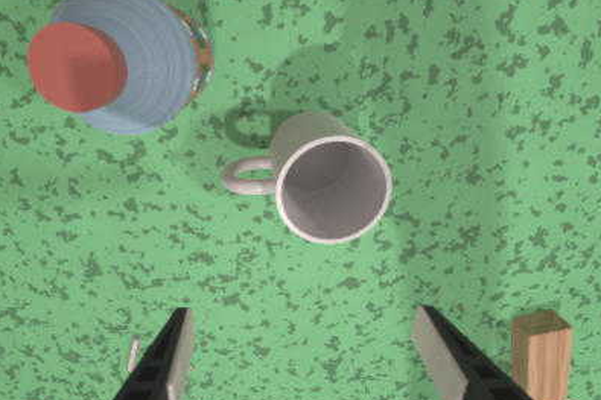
Prompt: The driver bit at (133, 352): left or right of the hand?
Response: left

Prompt: Work out whether, in its camera frame, the gripper shifts up or down to point straight at the bottle at (99, 66).
Response: up

Prompt: The bottle at (99, 66): left or right of the hand?
Response: left

